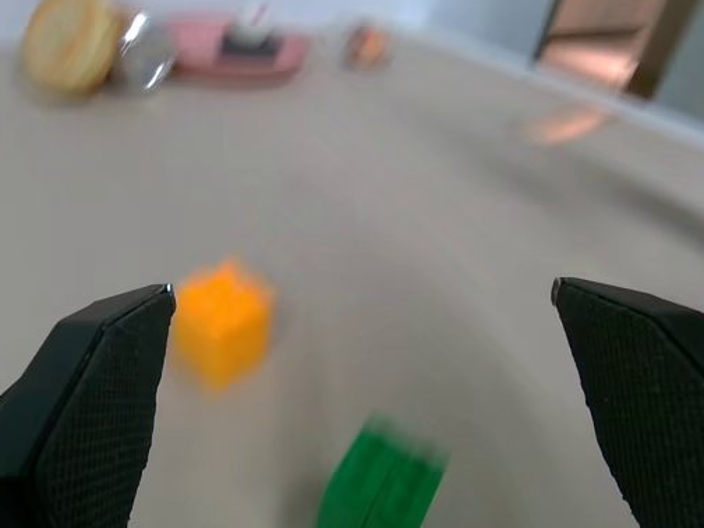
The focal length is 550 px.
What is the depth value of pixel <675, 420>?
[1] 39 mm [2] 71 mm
2
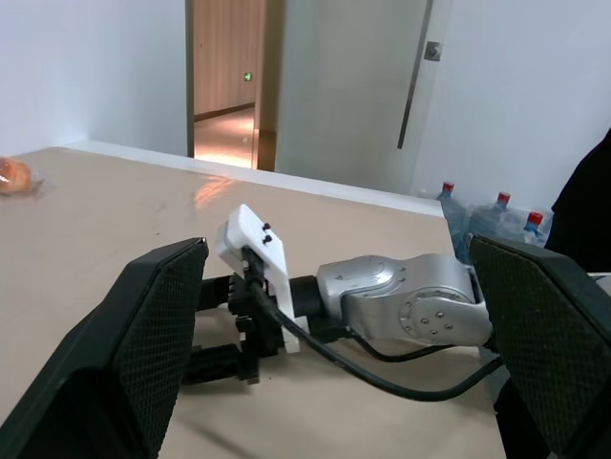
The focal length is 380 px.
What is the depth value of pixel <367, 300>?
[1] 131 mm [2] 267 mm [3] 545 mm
2
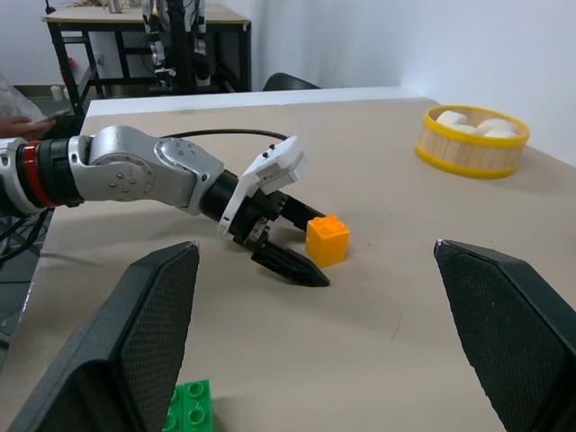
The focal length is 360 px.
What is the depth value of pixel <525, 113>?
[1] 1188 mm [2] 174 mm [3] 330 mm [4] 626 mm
4
